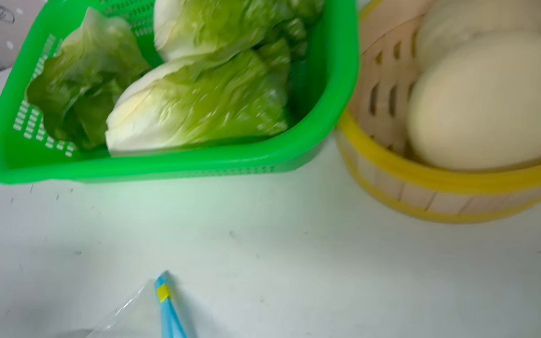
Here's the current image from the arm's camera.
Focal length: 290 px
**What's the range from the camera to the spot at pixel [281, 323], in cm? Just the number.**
22.9

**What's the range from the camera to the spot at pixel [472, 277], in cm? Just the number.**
21.3

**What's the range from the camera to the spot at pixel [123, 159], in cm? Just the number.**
21.2

